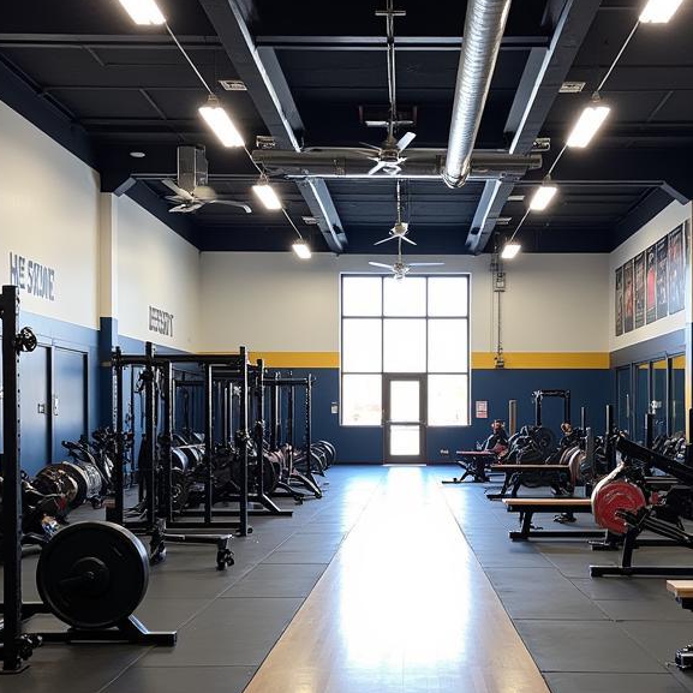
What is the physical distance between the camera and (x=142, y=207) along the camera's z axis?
15463 millimetres

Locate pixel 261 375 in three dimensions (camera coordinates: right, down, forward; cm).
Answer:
(-103, 36, 1150)

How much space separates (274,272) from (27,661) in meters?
15.6

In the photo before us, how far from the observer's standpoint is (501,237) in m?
18.4

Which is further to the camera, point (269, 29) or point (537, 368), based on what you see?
point (537, 368)

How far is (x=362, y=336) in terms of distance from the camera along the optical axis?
1967 centimetres

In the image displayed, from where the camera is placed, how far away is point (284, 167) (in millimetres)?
11578

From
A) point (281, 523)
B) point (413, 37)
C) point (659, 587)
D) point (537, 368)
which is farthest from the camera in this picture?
point (537, 368)

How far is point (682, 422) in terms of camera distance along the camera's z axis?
1365 cm

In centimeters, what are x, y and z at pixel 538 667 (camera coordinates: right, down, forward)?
(87, 146, 411)

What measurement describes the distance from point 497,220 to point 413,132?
6187mm

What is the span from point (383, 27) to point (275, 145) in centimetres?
342

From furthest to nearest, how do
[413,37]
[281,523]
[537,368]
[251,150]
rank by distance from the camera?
[537,368] → [251,150] → [281,523] → [413,37]

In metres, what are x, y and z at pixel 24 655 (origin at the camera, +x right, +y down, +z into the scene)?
(-1.45, 1.39, 4.22)

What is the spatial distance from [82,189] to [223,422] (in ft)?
12.5

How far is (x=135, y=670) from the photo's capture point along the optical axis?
419cm

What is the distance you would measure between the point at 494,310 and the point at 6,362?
51.9ft

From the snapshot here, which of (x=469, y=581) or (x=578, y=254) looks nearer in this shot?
(x=469, y=581)

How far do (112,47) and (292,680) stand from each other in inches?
298

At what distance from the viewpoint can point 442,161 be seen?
11.3 meters

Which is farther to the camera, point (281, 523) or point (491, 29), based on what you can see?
point (281, 523)

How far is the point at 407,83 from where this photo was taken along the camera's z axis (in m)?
10.5

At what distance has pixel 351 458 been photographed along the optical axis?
1977 centimetres
